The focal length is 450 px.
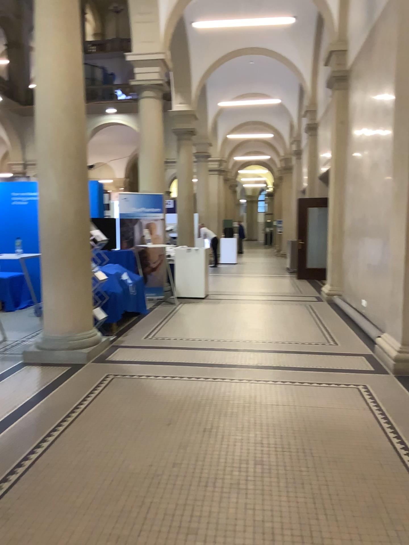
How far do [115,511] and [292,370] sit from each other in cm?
252

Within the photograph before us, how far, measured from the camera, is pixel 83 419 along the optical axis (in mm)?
3324

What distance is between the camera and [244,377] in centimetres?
424

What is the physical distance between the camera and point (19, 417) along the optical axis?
337cm

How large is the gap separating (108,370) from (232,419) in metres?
1.60

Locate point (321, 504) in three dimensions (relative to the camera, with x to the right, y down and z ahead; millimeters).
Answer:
(603, 1218, 2312)

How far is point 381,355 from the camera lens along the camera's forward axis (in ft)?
15.6

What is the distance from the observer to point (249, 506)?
2307 mm

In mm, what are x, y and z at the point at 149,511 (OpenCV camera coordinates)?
(-274, 1228, 2271)

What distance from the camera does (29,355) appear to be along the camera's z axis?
477 centimetres

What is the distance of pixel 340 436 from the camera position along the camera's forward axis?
3.03 metres

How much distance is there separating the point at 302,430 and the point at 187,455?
2.80 ft

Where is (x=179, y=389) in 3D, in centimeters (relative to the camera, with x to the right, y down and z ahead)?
(-21, 107, 392)

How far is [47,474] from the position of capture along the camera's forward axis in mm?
2596

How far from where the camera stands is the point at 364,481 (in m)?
2.50
